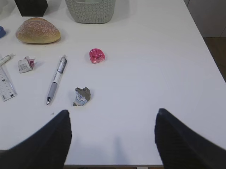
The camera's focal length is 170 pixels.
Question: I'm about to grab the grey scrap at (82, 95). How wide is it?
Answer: 3.3 cm

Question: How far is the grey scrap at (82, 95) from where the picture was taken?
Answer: 36.4 cm

